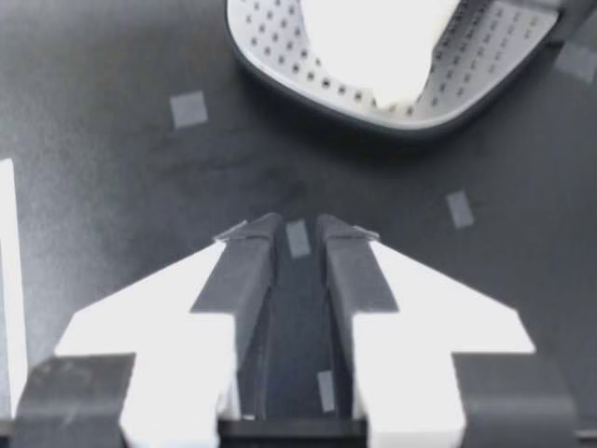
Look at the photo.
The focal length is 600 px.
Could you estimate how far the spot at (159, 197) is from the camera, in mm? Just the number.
328
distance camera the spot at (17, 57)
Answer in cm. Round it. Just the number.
35
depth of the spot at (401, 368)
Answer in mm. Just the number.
61
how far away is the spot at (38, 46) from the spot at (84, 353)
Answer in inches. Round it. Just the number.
13
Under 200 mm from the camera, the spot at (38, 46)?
No.
